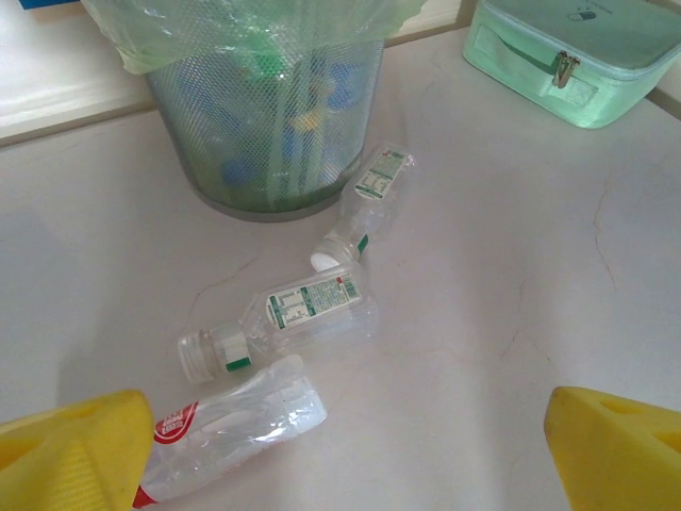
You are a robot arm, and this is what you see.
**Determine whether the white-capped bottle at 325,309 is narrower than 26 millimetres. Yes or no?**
No.

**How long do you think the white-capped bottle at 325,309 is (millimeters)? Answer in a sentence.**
It comes to about 158 millimetres.

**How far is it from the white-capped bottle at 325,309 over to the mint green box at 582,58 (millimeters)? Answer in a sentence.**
That's roughly 469 millimetres.

